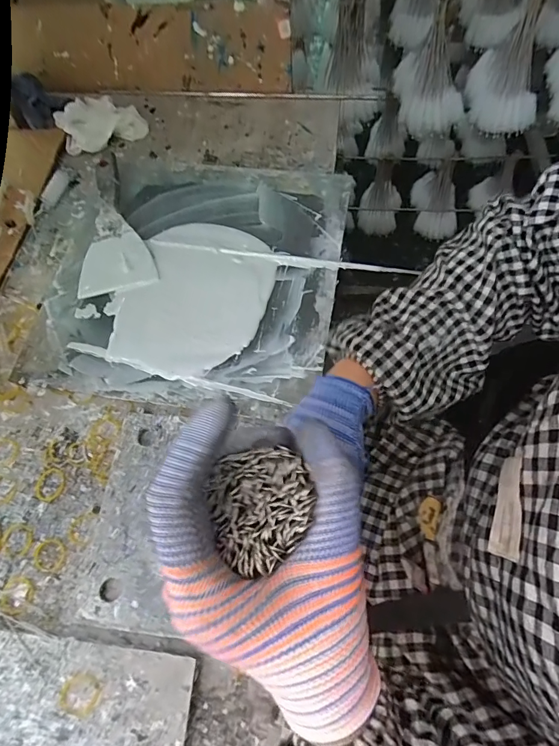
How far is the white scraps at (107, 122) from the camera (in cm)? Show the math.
Opposite edges: (66, 148), (148, 124)
True size ~ 12.5 cm
Size in the image = sqrt((148 - 66)**2 + (148 - 124)**2) = 85 px
Focal length ~ 430 px
Depth = focal length * true size / size in the image = 430 * 12.5 / 85 = 63.2 cm
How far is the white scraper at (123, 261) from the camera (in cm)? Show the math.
Opposite edges: (77, 290), (157, 270)
True size ~ 10.1 cm
Size in the image = sqrt((157 - 77)**2 + (290 - 270)**2) = 82 px
Depth = focal length * true size / size in the image = 430 * 10.1 / 82 = 53.0 cm
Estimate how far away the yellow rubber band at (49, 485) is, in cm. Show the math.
Opposite edges: (49, 467), (49, 503)
True size ~ 3.6 cm
Size in the image = 503 - 467 = 36 px
Depth = focal length * true size / size in the image = 430 * 3.6 / 36 = 43.0 cm
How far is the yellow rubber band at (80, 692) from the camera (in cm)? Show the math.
Opposite edges: (80, 671), (80, 718)
True size ~ 3.8 cm
Size in the image = 718 - 671 = 47 px
Depth = focal length * true size / size in the image = 430 * 3.8 / 47 = 34.8 cm
